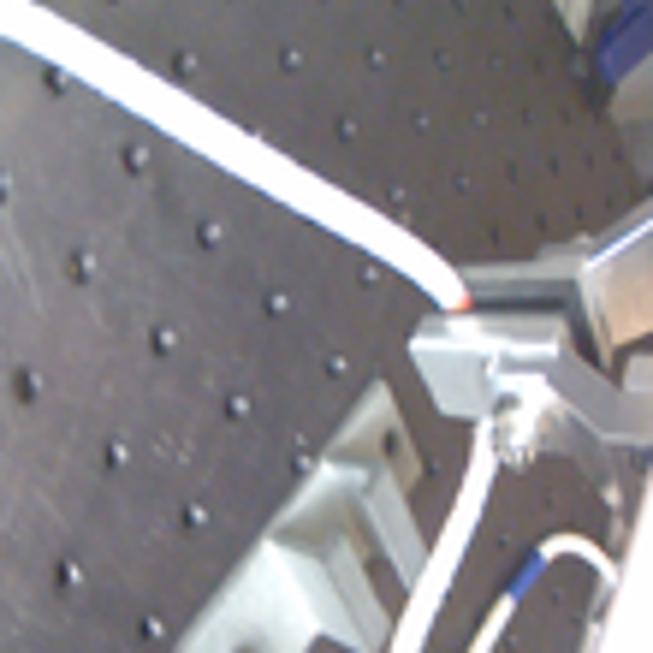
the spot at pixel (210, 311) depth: 161 mm
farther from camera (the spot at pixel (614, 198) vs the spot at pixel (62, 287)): The spot at pixel (614, 198)
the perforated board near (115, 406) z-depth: 144 mm
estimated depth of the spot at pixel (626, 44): 288 mm
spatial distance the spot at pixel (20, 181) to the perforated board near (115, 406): 46 mm
